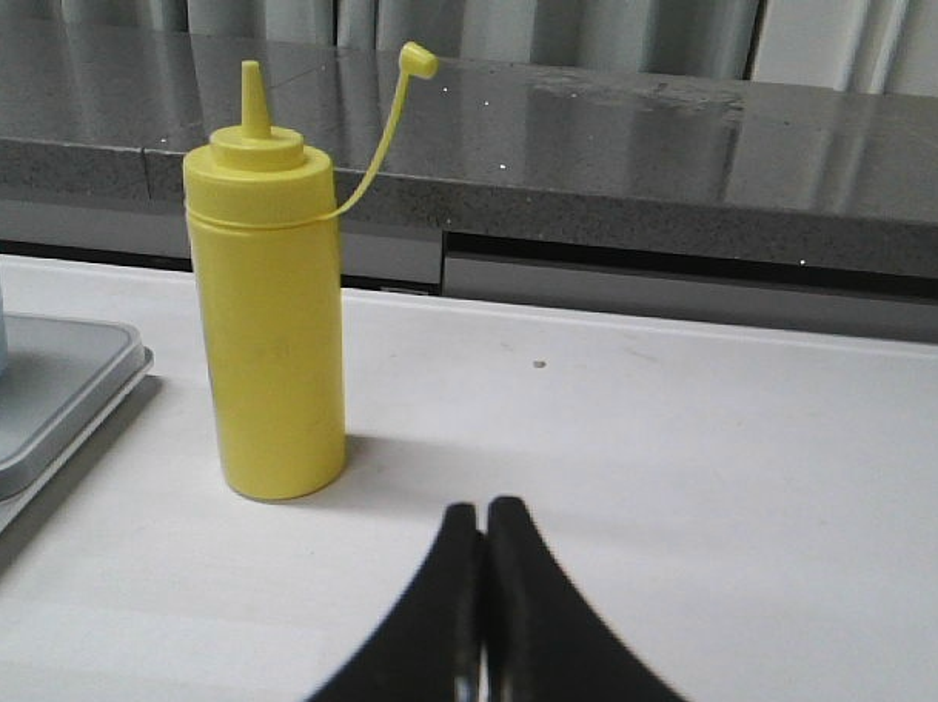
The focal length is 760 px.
To be in line with the scale at pixel (73, 370), the fingertips should slide twenty-two centimetres to the left.
The scale at pixel (73, 370) lies ahead of the gripper tips, along the gripper axis, by twenty-seven centimetres.
